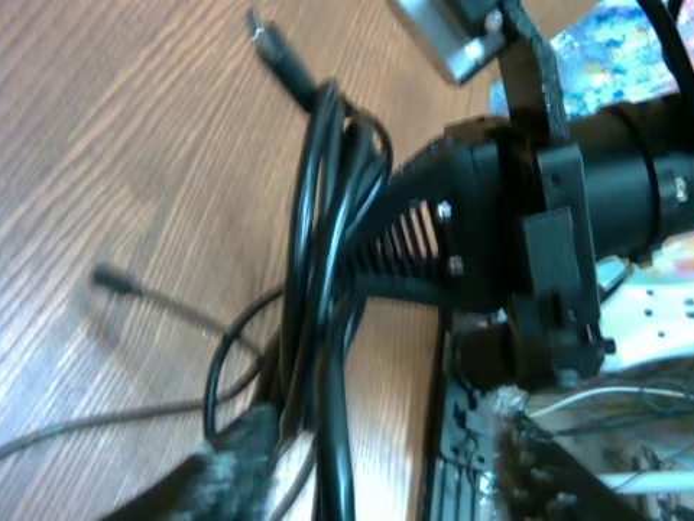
distance from camera to point [519, 446]: 77 millimeters
point [35, 225] depth: 326 millimeters
straight-line distance point [674, 473] to point [175, 485]: 1676 millimeters
point [655, 132] → point [519, 446] length: 134 millimeters
point [674, 473] distance from viewpoint: 1280 millimeters
measured depth of point [297, 239]: 137 millimeters
point [297, 239] to point [35, 225] straight line: 267 millimeters
distance camera to point [175, 485]: 63 millimeters
